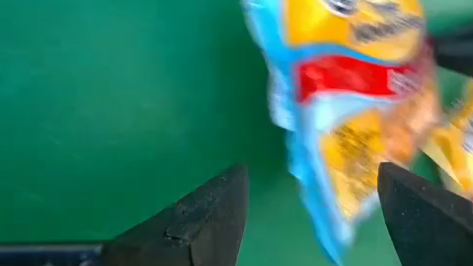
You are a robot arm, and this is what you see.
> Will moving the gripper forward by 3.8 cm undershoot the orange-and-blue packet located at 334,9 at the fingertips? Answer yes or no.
No.
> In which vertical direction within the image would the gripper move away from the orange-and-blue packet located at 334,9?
down
